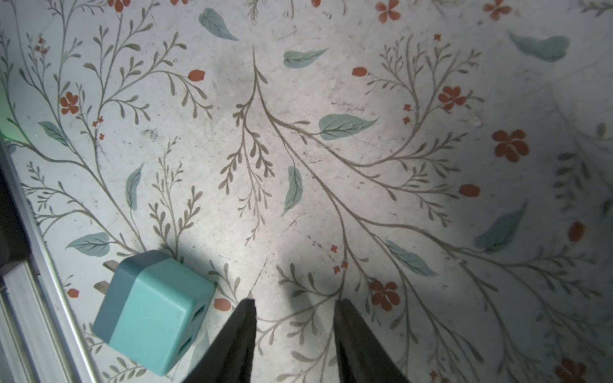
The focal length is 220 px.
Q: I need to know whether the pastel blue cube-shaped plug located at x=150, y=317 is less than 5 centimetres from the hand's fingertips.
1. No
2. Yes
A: 1.
